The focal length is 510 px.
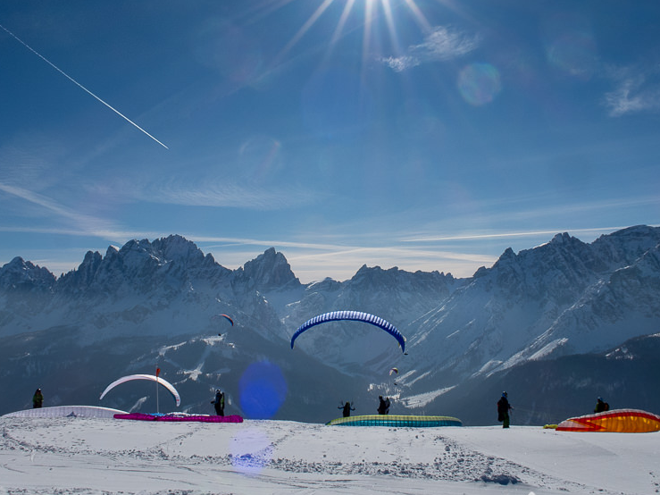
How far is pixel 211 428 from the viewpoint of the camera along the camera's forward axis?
26875 mm

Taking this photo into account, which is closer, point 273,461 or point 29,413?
point 273,461

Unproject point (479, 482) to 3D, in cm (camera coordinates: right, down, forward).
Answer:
(434, 697, 1545)

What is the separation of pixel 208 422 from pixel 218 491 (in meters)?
19.2

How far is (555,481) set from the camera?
15.5m

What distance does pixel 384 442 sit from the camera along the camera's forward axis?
22.3 metres

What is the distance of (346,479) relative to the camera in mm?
15571

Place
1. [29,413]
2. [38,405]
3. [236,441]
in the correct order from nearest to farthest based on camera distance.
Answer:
[236,441] → [29,413] → [38,405]

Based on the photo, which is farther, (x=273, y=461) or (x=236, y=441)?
(x=236, y=441)

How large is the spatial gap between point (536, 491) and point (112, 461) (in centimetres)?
1350

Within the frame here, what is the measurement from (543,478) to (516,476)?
2.58 ft

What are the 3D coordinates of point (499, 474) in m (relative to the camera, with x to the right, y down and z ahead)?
(5.07, 6.87, 15.87)

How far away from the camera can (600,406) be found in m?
36.9

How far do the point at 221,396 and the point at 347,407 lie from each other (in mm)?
9961

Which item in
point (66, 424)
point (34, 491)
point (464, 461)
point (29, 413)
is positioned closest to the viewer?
point (34, 491)

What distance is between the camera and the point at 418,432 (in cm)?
2584

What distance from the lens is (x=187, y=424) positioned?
93.8 feet

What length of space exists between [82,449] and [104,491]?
8705mm

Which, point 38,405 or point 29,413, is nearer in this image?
point 29,413

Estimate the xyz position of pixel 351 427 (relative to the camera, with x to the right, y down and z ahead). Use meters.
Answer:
(1.10, 10.03, 28.46)

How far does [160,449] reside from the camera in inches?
794

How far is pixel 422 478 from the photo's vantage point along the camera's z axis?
15998 mm

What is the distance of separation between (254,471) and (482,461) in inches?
304
